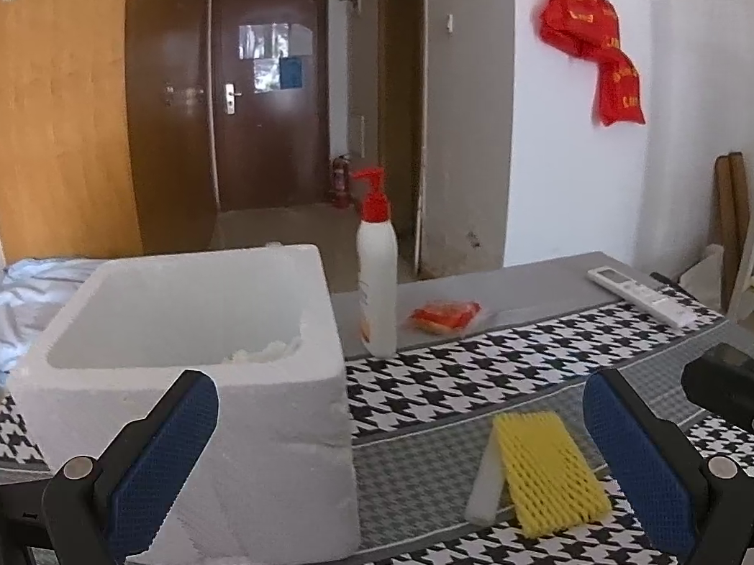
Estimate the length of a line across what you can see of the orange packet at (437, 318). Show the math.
Real span: about 8.1 cm
Opposite edges: (408, 318), (476, 318)
Span in pixels = 476 - 408 = 68 px
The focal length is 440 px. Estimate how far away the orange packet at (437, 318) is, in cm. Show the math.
Depth = focal length * real span / span in pixels = 440 * 8.1 / 68 = 52.4 cm
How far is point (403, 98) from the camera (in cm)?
280.2
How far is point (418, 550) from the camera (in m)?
0.25
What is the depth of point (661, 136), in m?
1.69
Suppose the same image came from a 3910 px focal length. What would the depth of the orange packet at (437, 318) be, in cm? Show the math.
Depth = focal length * real span / span in pixels = 3910 * 8.1 / 68 = 465.8 cm
